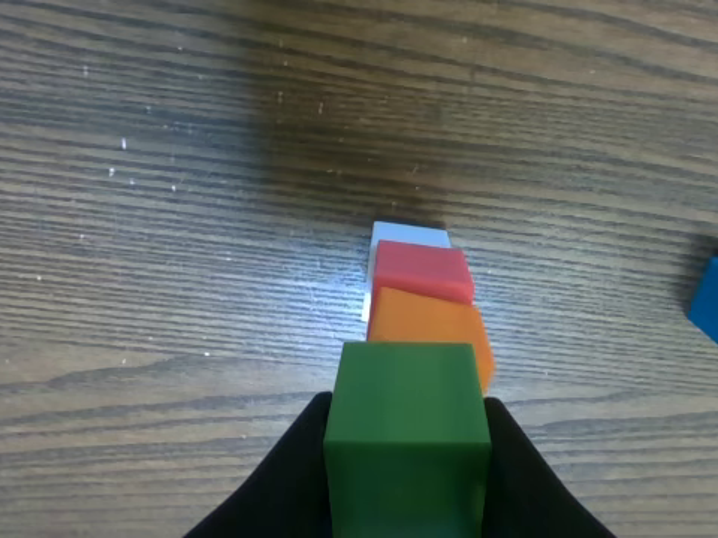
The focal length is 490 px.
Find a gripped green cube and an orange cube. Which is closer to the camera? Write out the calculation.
Gripped green cube: pixel (409, 434), depth ≈ 7.5 cm
Orange cube: pixel (415, 319), depth ≈ 11.5 cm
Depths: 7.5 < 11.5
Answer: gripped green cube
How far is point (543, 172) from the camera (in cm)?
16.5
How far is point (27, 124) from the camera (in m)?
0.156
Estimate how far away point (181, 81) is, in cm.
15.2
